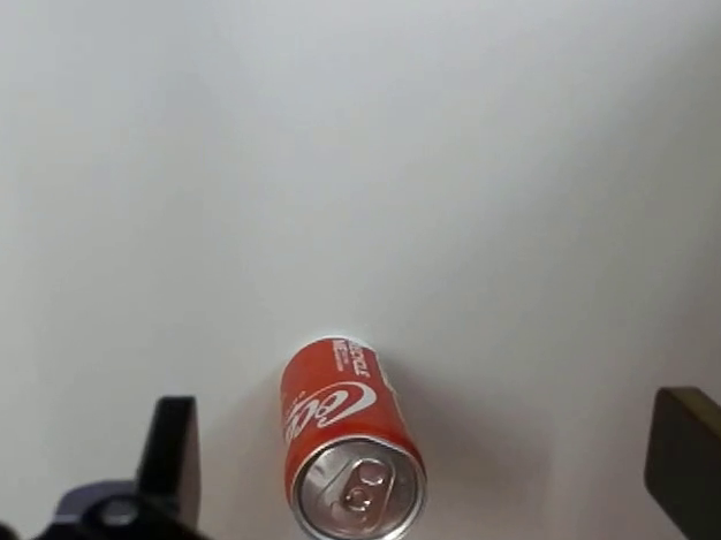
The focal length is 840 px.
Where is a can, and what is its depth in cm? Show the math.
Position in the image: (353, 461)
Edge pixels: (287, 446), (411, 439)
Apparent span = √((411 - 287)² + (446 - 439)²) = 124 px
True span ≈ 5.1 cm
Distance from the camera = focal length · true span / apparent span = 840 · 5.1 / 124 = 34.5 cm
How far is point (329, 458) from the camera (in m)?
0.338
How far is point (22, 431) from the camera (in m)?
0.434
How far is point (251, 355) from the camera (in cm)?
42.1
